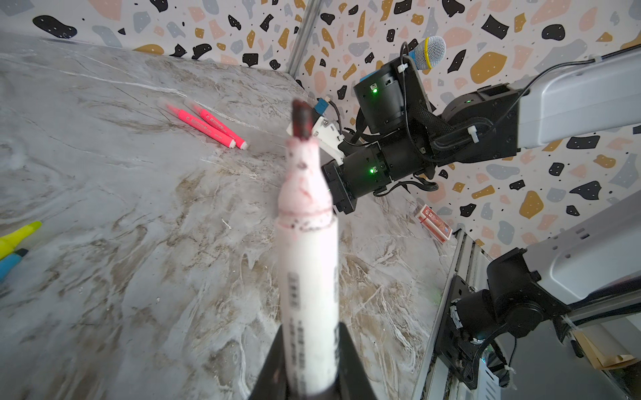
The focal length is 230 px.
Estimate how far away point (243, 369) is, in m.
0.217
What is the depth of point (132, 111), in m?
0.343
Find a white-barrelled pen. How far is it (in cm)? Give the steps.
Position in the image: (305, 350)
Edges: (278, 249), (337, 247)
Span in the image = sqrt((337 - 278)^2 + (249 - 247)^2) = 59 px
Physical span: about 1.4 cm
Distance from the camera = focal length * physical span / span in the image = 230 * 1.4 / 59 = 5.5 cm
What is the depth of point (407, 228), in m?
0.511
